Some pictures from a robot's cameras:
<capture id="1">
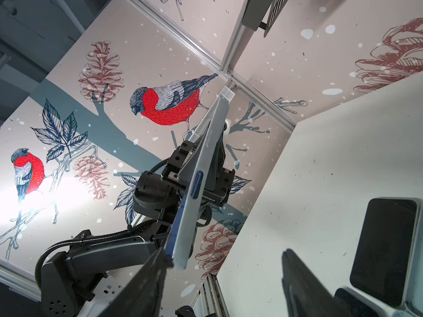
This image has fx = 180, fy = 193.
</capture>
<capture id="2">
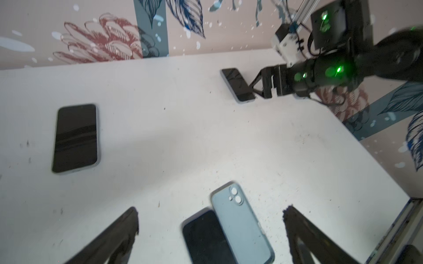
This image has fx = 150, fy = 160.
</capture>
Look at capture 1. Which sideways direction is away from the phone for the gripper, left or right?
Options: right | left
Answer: left
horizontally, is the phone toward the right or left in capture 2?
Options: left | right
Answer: left
